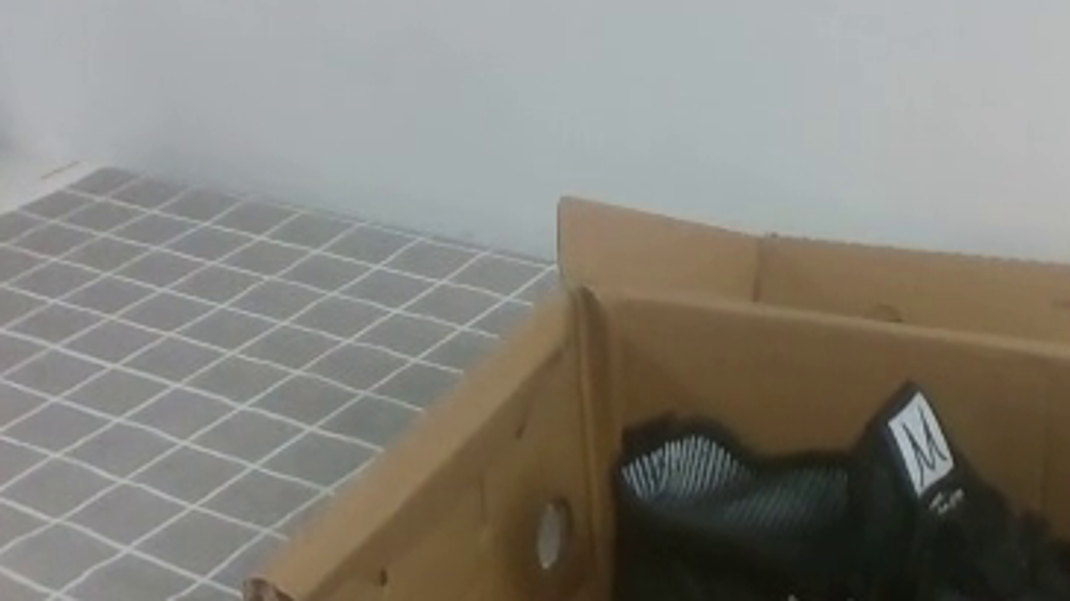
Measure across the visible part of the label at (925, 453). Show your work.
Actual size ~ 2.7 cm
Endpoints: (903, 408), (940, 482)
Size in pixels = sqrt((940 - 903)**2 + (482 - 408)**2) = 83 px
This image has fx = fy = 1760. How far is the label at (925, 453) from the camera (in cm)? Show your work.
Depth = focal length * actual size / size in pixels = 1760 * 2.7 / 83 = 57.3 cm
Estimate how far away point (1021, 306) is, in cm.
78.3
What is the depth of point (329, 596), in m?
0.557
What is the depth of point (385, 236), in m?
1.041
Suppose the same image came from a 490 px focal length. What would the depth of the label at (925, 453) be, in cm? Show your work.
Depth = focal length * actual size / size in pixels = 490 * 2.7 / 83 = 15.9 cm
